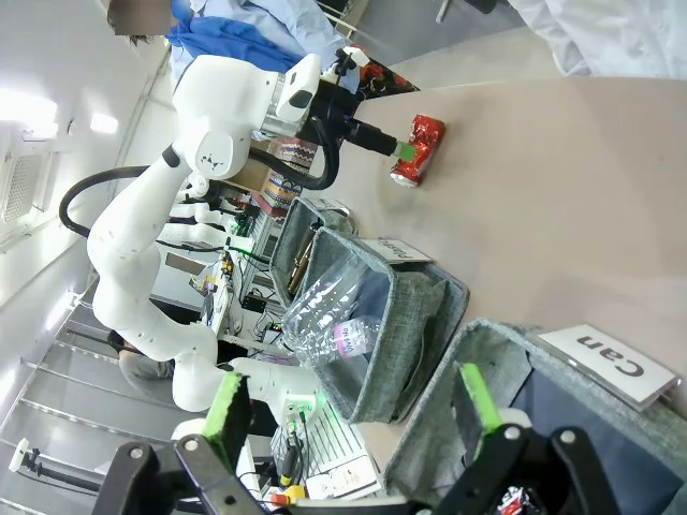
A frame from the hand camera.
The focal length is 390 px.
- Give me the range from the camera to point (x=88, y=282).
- Approximately 4962 mm.
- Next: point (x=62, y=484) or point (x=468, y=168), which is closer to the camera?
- Closer: point (x=468, y=168)
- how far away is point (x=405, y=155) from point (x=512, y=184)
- I get 167 mm.
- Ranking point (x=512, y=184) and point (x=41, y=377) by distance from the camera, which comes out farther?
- Probably point (x=41, y=377).
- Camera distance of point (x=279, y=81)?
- I'd say 462 mm.
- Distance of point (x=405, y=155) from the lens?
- Around 547 mm.
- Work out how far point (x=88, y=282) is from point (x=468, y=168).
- Looks like 5997 mm.
